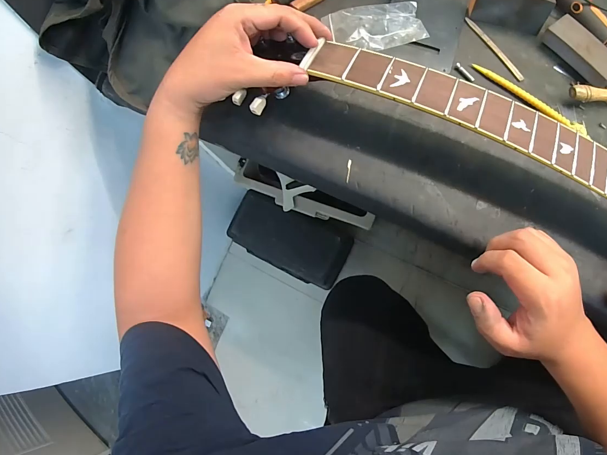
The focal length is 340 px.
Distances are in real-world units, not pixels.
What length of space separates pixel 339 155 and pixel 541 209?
0.219 meters

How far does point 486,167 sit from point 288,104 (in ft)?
0.726

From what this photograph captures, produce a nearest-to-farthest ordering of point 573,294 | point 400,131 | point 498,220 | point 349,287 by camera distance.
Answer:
point 573,294 → point 498,220 → point 400,131 → point 349,287

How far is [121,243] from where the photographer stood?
1.002ft

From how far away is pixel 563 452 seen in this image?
17.7 cm

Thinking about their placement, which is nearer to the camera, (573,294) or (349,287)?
(573,294)

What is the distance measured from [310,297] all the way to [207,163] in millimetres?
525

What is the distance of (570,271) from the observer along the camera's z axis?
0.690ft

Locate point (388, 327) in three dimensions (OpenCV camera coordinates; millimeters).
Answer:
(136, 166, 522)

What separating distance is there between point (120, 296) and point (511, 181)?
0.422 m

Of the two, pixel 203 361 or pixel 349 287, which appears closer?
pixel 203 361

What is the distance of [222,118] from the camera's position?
1.231 ft

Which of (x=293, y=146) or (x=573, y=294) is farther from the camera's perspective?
(x=293, y=146)

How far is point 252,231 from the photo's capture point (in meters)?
0.959

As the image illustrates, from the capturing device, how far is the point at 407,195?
313 millimetres

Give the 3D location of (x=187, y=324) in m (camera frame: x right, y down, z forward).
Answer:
(-0.124, 0.097, 0.324)

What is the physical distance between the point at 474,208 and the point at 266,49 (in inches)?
10.82

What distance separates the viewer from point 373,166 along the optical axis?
323mm

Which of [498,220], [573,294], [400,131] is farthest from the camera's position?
[400,131]

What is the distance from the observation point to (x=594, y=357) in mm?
208

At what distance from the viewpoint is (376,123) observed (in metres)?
0.331

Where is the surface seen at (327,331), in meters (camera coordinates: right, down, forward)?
(0.039, 0.181, 0.567)

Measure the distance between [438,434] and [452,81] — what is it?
1.148 feet
